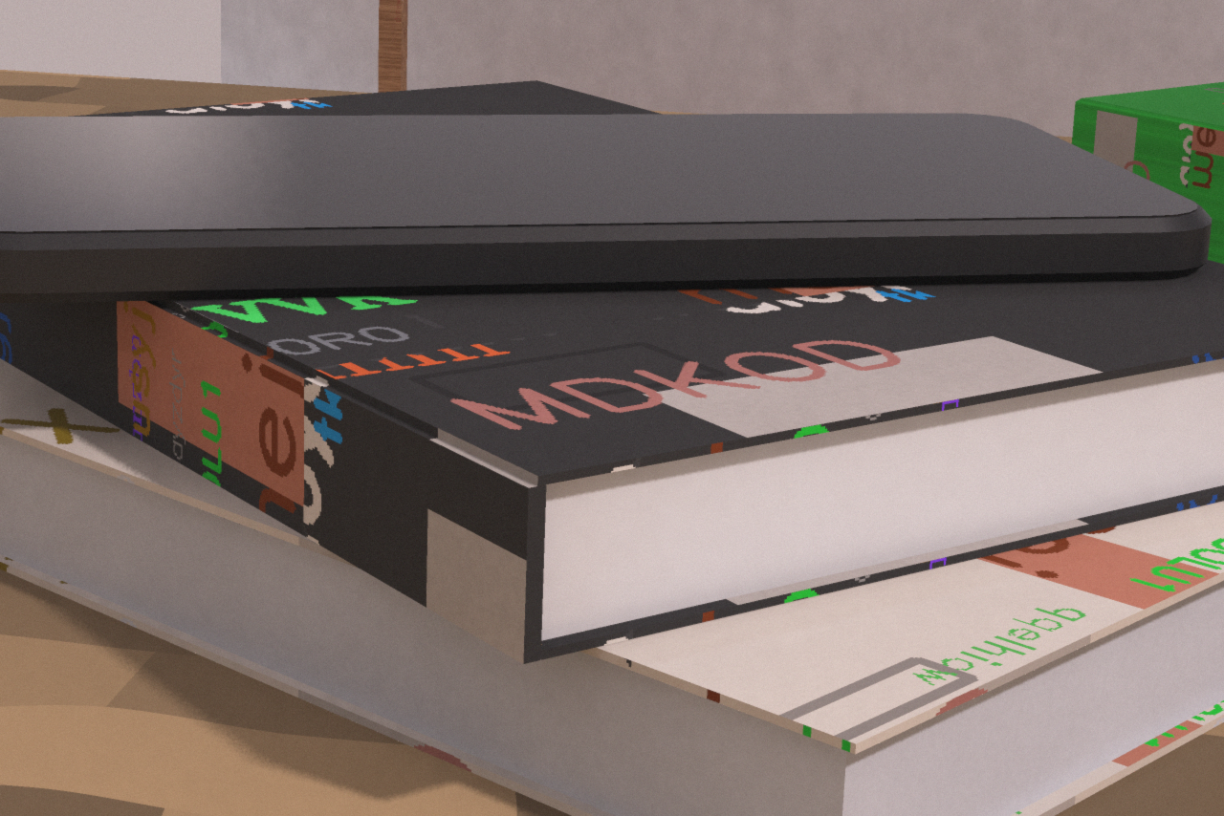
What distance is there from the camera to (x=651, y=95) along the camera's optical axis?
15.603 feet

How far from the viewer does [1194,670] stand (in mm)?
277

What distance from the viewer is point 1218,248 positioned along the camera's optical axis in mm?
492

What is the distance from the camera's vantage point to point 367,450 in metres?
0.259

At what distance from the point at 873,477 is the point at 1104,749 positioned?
37 millimetres

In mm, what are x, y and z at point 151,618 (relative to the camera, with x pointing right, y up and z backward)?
(-53, -24, -296)

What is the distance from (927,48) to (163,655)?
4106mm

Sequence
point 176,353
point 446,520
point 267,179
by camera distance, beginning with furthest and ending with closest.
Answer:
point 267,179 > point 176,353 > point 446,520

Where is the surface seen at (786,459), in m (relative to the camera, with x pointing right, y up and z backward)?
(0.018, -0.005, -0.257)

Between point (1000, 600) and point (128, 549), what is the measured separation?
0.334 feet

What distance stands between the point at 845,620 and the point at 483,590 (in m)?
0.037

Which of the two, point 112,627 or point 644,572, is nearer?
point 644,572

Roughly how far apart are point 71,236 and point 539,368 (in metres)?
0.058

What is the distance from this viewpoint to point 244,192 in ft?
1.026

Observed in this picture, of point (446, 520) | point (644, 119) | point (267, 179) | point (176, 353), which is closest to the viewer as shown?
point (446, 520)

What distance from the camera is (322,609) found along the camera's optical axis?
10.82 inches

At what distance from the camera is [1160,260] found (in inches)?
12.58

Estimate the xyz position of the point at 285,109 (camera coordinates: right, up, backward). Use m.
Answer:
(-0.053, 0.049, -0.417)

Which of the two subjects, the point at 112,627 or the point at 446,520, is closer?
the point at 446,520

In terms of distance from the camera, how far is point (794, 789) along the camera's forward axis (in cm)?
23.4

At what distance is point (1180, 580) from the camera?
0.886 ft

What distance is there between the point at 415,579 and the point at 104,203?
7.6 centimetres
